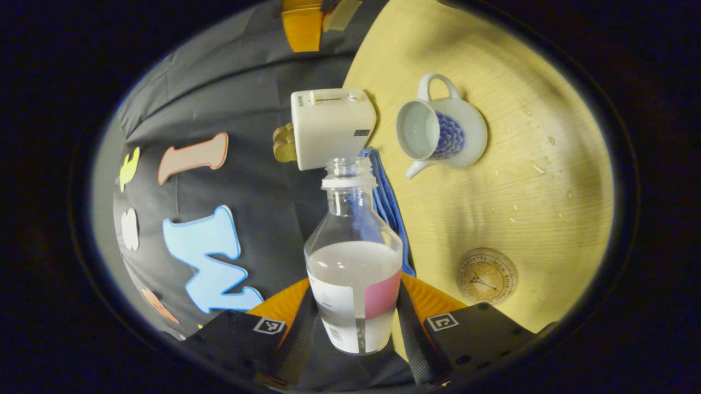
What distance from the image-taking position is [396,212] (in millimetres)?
316

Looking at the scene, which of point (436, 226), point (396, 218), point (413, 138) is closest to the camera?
point (413, 138)

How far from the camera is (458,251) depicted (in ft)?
0.647

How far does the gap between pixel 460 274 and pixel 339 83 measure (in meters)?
0.548

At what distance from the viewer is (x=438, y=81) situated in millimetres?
166

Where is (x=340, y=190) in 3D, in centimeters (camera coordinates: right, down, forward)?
(-0.5, -0.6, 9.3)

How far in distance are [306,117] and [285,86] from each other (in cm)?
19.8

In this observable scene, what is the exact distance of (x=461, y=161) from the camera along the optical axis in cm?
14.1

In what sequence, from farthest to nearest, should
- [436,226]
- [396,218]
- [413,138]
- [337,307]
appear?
[396,218] → [436,226] → [413,138] → [337,307]

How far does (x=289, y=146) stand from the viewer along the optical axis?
1.142ft

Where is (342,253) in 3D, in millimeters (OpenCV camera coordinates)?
(-4, 31, 87)

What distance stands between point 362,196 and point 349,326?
3.86 inches

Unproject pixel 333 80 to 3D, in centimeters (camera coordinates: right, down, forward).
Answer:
(-4.5, -37.0, 36.3)

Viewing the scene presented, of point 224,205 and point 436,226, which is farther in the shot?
point 224,205

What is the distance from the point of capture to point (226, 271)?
13.78 inches

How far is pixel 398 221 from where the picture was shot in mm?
313

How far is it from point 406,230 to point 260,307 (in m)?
0.285

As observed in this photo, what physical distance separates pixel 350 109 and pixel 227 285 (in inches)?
23.15

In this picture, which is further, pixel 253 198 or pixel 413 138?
pixel 253 198

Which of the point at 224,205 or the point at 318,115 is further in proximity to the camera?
the point at 224,205

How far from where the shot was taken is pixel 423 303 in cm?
8.3

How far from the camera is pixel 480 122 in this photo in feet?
0.397

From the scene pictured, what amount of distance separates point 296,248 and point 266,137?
1.121 feet
